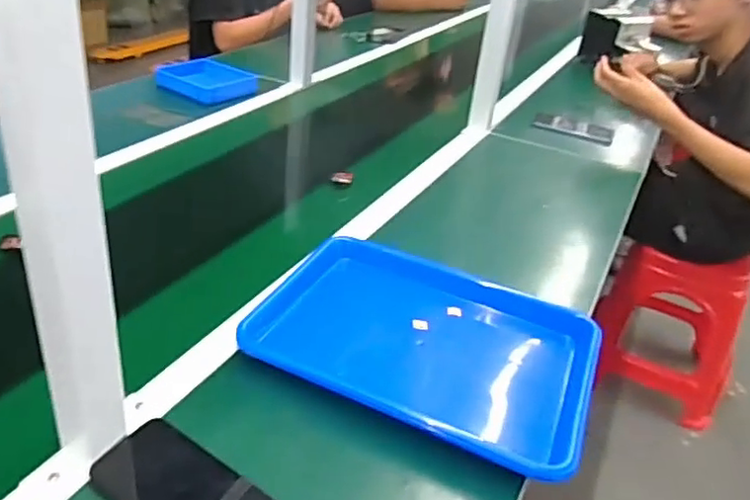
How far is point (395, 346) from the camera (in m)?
0.657
